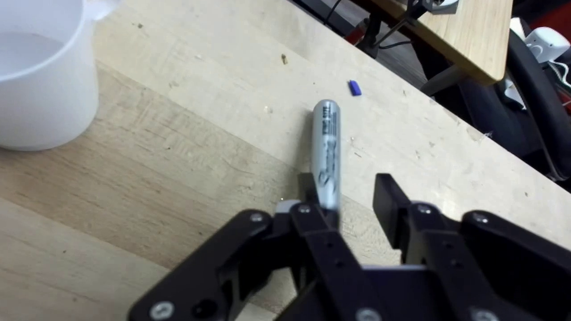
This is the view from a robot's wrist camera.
how wide would u say the grey marker at (x=326, y=141) is
(in cm) Round it. Format: JSON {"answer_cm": 2}
Which is at less depth: the grey marker at (x=326, y=141) or the white mug at (x=48, y=76)? Format: JSON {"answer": "white mug"}
